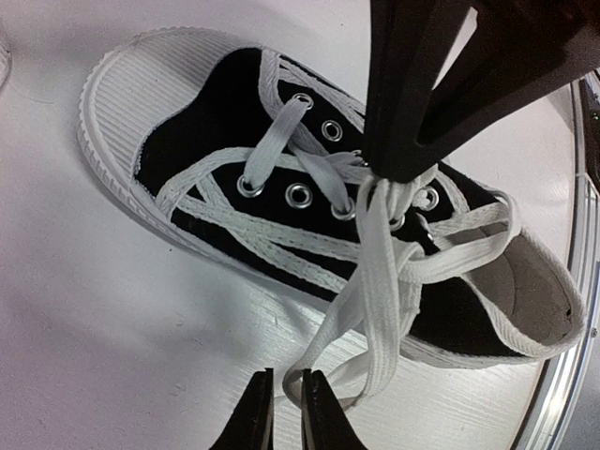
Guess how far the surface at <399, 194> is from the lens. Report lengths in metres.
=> 0.093 m.
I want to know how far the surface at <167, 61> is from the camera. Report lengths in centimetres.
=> 10.6 cm.
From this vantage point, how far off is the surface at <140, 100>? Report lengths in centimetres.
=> 9.9 cm.
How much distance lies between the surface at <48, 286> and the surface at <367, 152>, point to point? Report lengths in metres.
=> 0.141 m.
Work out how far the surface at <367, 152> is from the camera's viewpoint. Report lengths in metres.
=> 0.089 m.
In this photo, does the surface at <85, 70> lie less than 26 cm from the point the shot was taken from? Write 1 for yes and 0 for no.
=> 1
